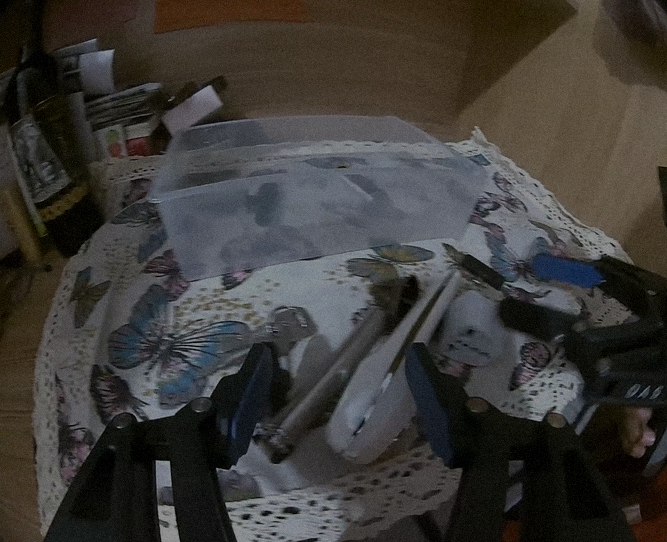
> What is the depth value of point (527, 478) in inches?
About 2.0 inches.
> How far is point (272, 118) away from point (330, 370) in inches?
Around 10.1 inches.
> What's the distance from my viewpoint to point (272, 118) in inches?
10.6 inches.
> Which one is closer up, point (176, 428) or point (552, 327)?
Point (176, 428) is nearer.
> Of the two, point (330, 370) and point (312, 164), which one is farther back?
Farther: point (312, 164)
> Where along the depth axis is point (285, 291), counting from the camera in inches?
Looks like 7.7 inches.
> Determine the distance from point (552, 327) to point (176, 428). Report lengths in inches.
That's roughly 6.1 inches.
